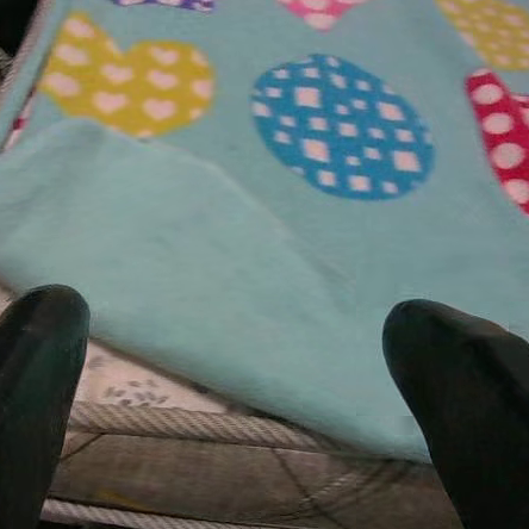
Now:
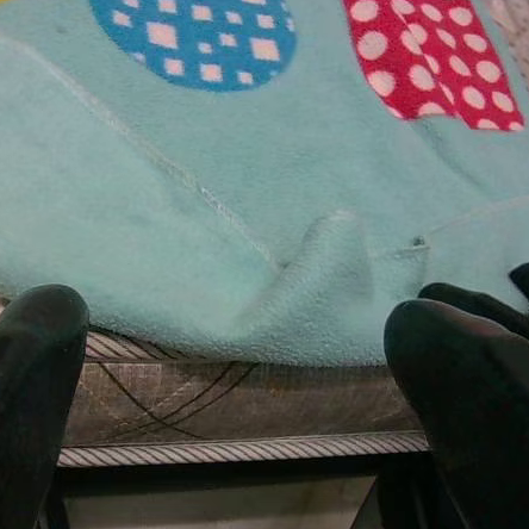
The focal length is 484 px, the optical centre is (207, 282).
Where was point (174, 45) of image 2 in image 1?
[326, 159]
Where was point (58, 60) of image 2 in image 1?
[233, 174]
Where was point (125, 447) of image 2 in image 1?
[275, 528]
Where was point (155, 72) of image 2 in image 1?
[311, 183]
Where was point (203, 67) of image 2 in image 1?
[352, 178]
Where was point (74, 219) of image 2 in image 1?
[254, 316]
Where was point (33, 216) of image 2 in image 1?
[221, 311]
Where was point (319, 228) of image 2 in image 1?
hidden
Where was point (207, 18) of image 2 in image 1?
[353, 134]
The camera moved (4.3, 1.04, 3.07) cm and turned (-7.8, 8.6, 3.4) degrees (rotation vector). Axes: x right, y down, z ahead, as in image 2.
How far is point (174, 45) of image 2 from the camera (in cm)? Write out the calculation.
In image 1: (326, 159)
Lens distortion: small
With the camera's turn undone = (326, 159) rotated by (7.8, -8.6, -3.4) degrees = (245, 85)
Parallax in x = 245 - 174 = 71 px
Pixels from centre = 245 - 207 = 38 px
Depth = (focal length * move right - pixels from centre * move ahead) / parallax = (484 * 4.3 - 38 * 3.07) / 71 = (2081.2 - 116.66) / 71 = 1964.54 / 71 = 27.7 cm
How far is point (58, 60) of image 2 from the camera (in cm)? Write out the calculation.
In image 1: (233, 174)
Lens distortion: small
With the camera's turn undone = (233, 174) rotated by (7.8, -8.6, -3.4) degrees = (151, 102)
Parallax in x = 151 - 58 = 93 px
Pixels from centre = 151 - 207 = -56 px
Depth = (focal length * move right - pixels from centre * move ahead) / parallax = (484 * 4.3 - (-56) * 3.07) / 93 = (2081.2 - (-171.92)) / 93 = 2253.12 / 93 = 24.2 cm
